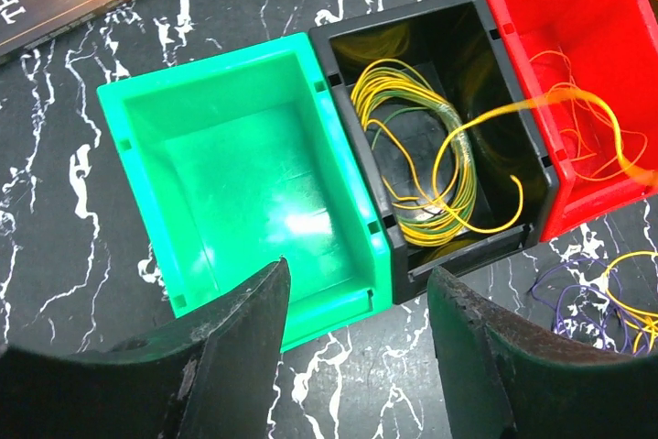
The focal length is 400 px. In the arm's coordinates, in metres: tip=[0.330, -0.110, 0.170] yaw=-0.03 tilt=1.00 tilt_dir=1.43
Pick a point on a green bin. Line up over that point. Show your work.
Green bin: pixel (251, 195)
Going straight down, the gripper lands at: (322, 269)
Error right in the picture ≈ -0.054 m
Error up in the picture ≈ 0.054 m
Picture right, in the arm's axes = (cos(yaw), sin(yaw)) = (cos(-0.03), sin(-0.03)) = (1.000, -0.030)
Picture up, in the arm's axes = (-sin(yaw), cos(yaw)) = (0.030, 1.000)
Move = error right × picture right + error up × picture up = -0.054 × (1.000, -0.030) + 0.054 × (0.030, 1.000) = (-0.052, 0.056) m
Target = tip + move = (0.330, -0.110) + (-0.052, 0.056) = (0.278, -0.054) m
Distance to move = √((-0.052)² + 0.056²) = 0.076 m
Lined up to begin with (within 0.02 m)? 0.076 ≥ 0.02, so no
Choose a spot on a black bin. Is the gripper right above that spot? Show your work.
Black bin: pixel (435, 33)
Going straight down, the gripper lands at: (322, 269)
Error right in the picture ≈ 0.073 m
Error up in the picture ≈ 0.165 m
Picture right, in the arm's axes = (cos(yaw), sin(yaw)) = (cos(-0.03), sin(-0.03)) = (1.000, -0.030)
Picture up, in the arm's axes = (-sin(yaw), cos(yaw)) = (0.030, 1.000)
Move = error right × picture right + error up × picture up = 0.073 × (1.000, -0.030) + 0.165 × (0.030, 1.000) = (0.078, 0.163) m
Target = tip + move = (0.330, -0.110) + (0.078, 0.163) = (0.408, 0.053) m
Distance to move = √(0.078² + 0.163²) = 0.181 m
Lined up (within 0.02 m)? 0.181 ≥ 0.02, so no
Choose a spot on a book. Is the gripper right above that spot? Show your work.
Book: pixel (22, 22)
Going straight down, the gripper lands at: (322, 269)
Error right in the picture ≈ -0.213 m
Error up in the picture ≈ 0.172 m
Picture right, in the arm's axes = (cos(yaw), sin(yaw)) = (cos(-0.03), sin(-0.03)) = (1.000, -0.030)
Picture up, in the arm's axes = (-sin(yaw), cos(yaw)) = (0.030, 1.000)
Move = error right × picture right + error up × picture up = -0.213 × (1.000, -0.030) + 0.172 × (0.030, 1.000) = (-0.208, 0.178) m
Target = tip + move = (0.330, -0.110) + (-0.208, 0.178) = (0.122, 0.068) m
Distance to move = √((-0.208)² + 0.178²) = 0.274 m
Lined up (within 0.02 m)? 0.274 ≥ 0.02, so no
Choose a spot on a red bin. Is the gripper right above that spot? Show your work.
Red bin: pixel (601, 31)
Going straight down, the gripper lands at: (322, 269)
Error right in the picture ≈ 0.214 m
Error up in the picture ≈ 0.185 m
Picture right, in the arm's axes = (cos(yaw), sin(yaw)) = (cos(-0.03), sin(-0.03)) = (1.000, -0.030)
Picture up, in the arm's axes = (-sin(yaw), cos(yaw)) = (0.030, 1.000)
Move = error right × picture right + error up × picture up = 0.214 × (1.000, -0.030) + 0.185 × (0.030, 1.000) = (0.220, 0.179) m
Target = tip + move = (0.330, -0.110) + (0.220, 0.179) = (0.550, 0.069) m
Distance to move = √(0.220² + 0.179²) = 0.284 m
Lined up (within 0.02 m)? 0.284 ≥ 0.02, so no
